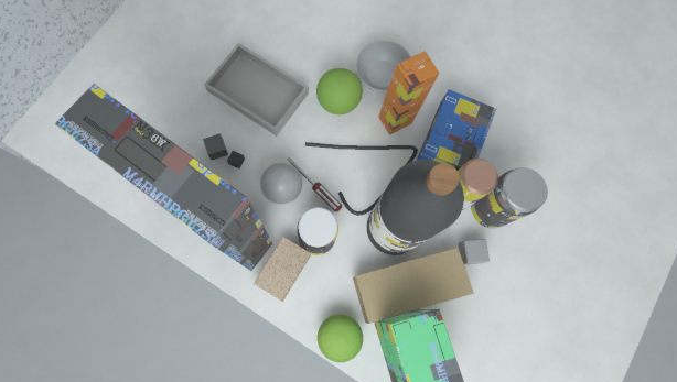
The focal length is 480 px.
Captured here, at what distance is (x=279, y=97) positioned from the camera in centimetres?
83.3

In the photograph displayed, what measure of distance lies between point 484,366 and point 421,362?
0.673ft

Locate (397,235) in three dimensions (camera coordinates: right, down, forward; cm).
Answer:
(7.4, 5.6, 62.1)

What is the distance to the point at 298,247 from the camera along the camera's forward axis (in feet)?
2.42

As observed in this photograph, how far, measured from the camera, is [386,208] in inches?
23.26

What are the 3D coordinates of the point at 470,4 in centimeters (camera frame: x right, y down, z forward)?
(24.5, -34.9, 90.3)

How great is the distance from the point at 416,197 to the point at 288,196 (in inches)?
10.63

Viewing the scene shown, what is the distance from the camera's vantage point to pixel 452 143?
774mm

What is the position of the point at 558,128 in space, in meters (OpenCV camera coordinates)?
(0.381, -0.110, 0.852)

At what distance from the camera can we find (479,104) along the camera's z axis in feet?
2.60

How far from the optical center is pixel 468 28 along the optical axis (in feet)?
2.92

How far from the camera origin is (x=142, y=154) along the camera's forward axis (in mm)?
462

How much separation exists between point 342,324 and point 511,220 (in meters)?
0.29

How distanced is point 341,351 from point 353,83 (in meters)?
0.41

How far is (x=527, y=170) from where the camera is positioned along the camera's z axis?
26.86 inches

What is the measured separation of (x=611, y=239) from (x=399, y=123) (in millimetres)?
394

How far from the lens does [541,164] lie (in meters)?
0.83
